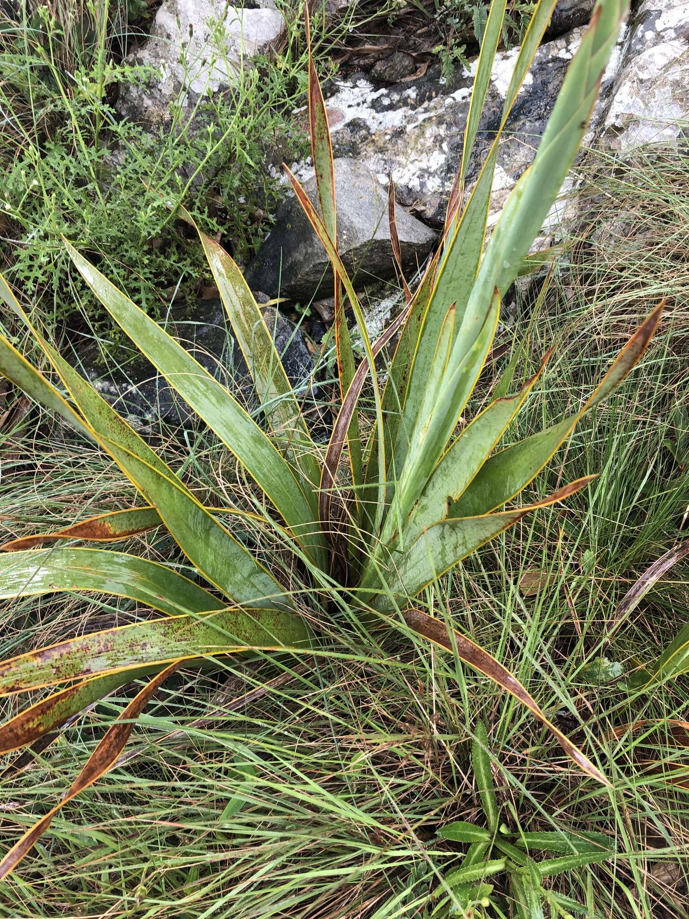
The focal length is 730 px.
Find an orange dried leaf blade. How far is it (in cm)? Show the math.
Location: (496, 676)
Edges: (410, 609), (610, 786)
Size in pixels = sqrt((610 - 410)**2 + (786 - 609)**2) = 267 px
Physical size ~ 24.6 cm
Depth = focal length * physical size / size in pixels = 730 * 24.6 / 267 = 67.3 cm
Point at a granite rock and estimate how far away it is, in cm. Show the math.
Location: (355, 239)
Edges: (246, 274), (408, 213)
Size in pixels = sqrt((408 - 246)**2 + (274 - 213)**2) = 173 px
Physical size ~ 29.2 cm
Depth = focal length * physical size / size in pixels = 730 * 29.2 / 173 = 123.2 cm
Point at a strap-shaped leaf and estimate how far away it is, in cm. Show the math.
Location: (330, 229)
Edges: (304, 5), (330, 530)
Size in pixels = sqrt((330 - 304)**2 + (530 - 5)**2) = 526 px
Physical size ~ 53.7 cm
Depth = focal length * physical size / size in pixels = 730 * 53.7 / 526 = 74.5 cm
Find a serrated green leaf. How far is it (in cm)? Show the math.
Location: (211, 404)
Edges: (67, 244), (323, 550)
Size in pixels = sqrt((323 - 67)**2 + (550 - 244)**2) = 399 px
Physical size ~ 44.2 cm
Depth = focal length * physical size / size in pixels = 730 * 44.2 / 399 = 80.9 cm
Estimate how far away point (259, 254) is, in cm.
128.4
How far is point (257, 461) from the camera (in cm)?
82.1
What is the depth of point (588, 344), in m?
1.05
